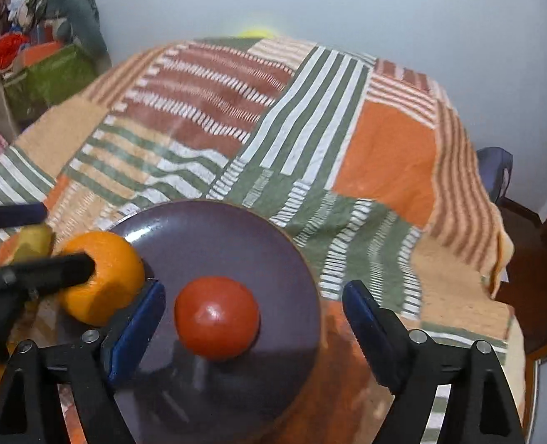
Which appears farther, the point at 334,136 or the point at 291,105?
the point at 291,105

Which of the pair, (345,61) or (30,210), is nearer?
(30,210)

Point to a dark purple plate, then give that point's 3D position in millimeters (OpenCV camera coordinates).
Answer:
[218,234], at (-43, 10, 197)

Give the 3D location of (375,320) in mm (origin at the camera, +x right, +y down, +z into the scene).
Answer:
(37, 35, 82)

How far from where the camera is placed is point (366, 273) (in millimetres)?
199

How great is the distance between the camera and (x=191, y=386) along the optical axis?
13.0 centimetres

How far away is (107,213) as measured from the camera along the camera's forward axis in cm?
22.5

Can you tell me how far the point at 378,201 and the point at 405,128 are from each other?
0.468ft

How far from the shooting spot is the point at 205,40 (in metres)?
0.343

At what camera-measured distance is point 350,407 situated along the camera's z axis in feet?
0.408

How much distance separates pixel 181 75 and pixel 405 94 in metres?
0.341

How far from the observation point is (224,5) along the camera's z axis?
79.1 cm

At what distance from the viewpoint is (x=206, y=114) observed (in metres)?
0.284

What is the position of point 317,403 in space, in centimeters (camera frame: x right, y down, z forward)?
(2.9, 11.0, 12.7)

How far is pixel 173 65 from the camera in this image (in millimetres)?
298

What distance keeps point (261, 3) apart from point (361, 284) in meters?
1.138

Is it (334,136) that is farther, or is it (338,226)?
(334,136)

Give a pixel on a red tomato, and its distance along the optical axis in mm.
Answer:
(216, 317), 125 mm

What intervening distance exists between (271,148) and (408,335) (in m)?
0.242

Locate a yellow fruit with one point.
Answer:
(35, 241)
